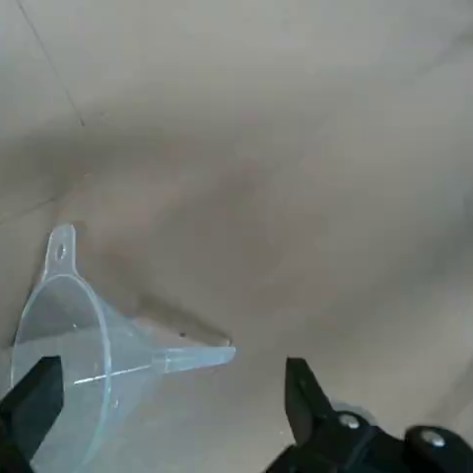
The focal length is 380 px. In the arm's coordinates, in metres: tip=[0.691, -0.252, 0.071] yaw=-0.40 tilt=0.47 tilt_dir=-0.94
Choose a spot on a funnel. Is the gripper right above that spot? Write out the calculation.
Funnel: at (110, 360)
Going straight down, the gripper lands at: (132, 289)
Gap right in the image ≈ -0.017 m
Gap up in the image ≈ -0.041 m
Image right, in the arm's axes = (cos(yaw), sin(yaw)) = (cos(-0.40), sin(-0.40)) = (0.921, -0.389)
Image up, in the arm's axes = (-sin(yaw), cos(yaw)) = (0.389, 0.921)
Move = gap right × image right + gap up × image up = -0.017 × (0.921, -0.389) + (-0.041) × (0.389, 0.921) = (-0.032, -0.031) m
Target = tip + move = (0.691, -0.252) + (-0.032, -0.031) = (0.659, -0.283) m
Distance to move = √((-0.032)² + (-0.031)²) = 0.045 m
Lined up (within 0.02 m)? 0.045 ≥ 0.02, so no
